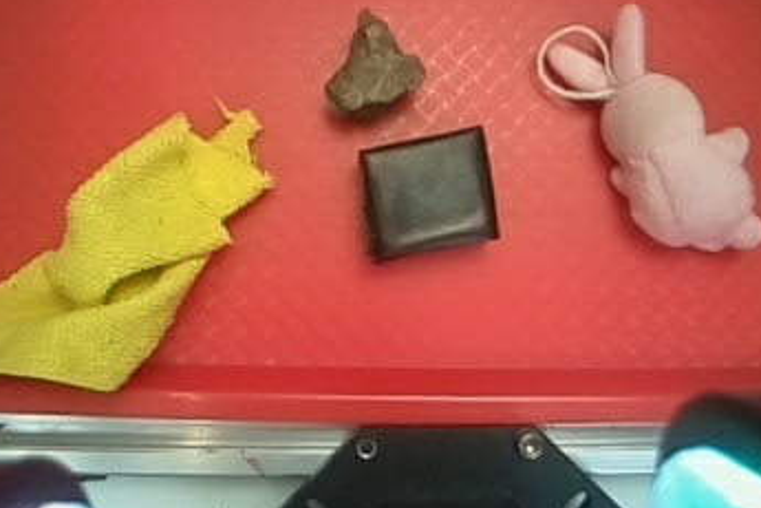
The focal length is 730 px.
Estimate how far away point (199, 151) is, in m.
0.28
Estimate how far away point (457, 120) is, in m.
0.29
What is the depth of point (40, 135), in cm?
28.7
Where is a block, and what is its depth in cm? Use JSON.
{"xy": [429, 193], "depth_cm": 26.9}
